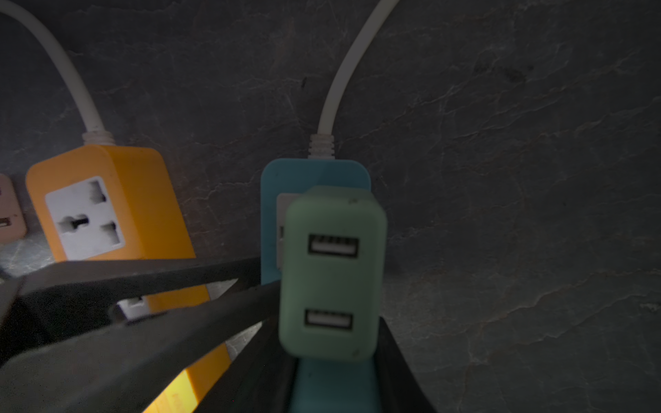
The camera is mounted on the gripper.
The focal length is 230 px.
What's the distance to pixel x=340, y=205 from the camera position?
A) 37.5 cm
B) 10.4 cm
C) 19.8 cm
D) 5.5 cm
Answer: D)
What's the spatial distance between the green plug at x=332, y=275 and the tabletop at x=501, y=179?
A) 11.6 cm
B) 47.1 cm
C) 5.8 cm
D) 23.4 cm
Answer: A)
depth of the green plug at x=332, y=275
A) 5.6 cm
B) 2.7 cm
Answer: A)
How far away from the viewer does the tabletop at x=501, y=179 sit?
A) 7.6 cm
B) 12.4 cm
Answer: B)
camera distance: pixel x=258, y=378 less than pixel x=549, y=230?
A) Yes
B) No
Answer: A)
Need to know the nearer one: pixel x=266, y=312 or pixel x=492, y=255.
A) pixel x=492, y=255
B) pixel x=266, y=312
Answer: B)
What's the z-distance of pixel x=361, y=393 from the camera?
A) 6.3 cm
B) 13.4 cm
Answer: A)
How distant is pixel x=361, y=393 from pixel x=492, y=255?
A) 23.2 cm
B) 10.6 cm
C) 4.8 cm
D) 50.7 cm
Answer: B)
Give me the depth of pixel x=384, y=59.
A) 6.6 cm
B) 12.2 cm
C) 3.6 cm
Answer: B)
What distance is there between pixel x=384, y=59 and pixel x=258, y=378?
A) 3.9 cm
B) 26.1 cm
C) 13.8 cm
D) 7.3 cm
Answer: C)
